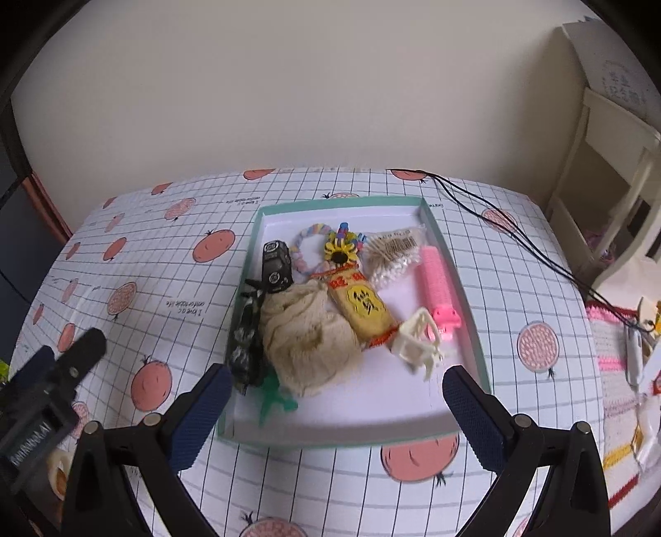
**Is the black toy car at (276, 262)'s width under 0.02 metres?**
no

**Ignore everything else; how wide is the cream scrunchie at (310, 343)? (Unit: metres) A rough figure will do.**
0.08 metres

**Work out which of the cream scrunchie at (310, 343) and the black toy car at (276, 262) is closer to the camera.**
the cream scrunchie

**I'd like to know the distance between the cream scrunchie at (310, 343) and the pink roller at (432, 269). (Unit: metres) A rough figure will do.**
0.15 metres

